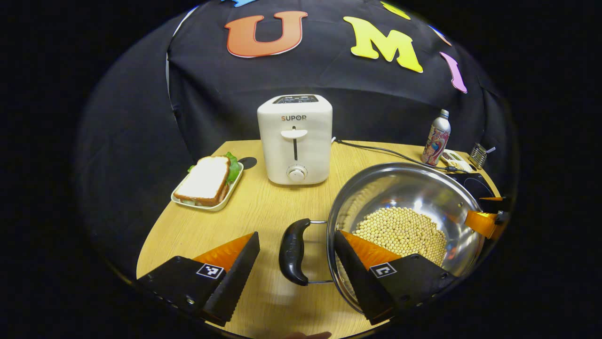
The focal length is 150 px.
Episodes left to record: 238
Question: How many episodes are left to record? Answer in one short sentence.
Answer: There are 238 episodes left to record.

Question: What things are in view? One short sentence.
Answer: There is a toaster, a sandwich on a plate, a metal pan of small pale beads or beans, a bottle, a cable and colourful letters.

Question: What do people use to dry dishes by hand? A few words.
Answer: A dish towel

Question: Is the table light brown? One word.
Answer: Yes

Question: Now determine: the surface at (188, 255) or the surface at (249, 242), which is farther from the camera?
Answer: The surface at (188, 255).

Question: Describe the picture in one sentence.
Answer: A two-jawed gripper reaches over a wooden table holding a white toaster, a sandwich and a metal pan of small round pale pieces, with colourful letters on a dark cloth behind.

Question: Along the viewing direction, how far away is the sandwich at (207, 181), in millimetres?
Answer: 233 mm.

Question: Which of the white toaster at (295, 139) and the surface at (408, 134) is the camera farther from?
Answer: The surface at (408, 134).

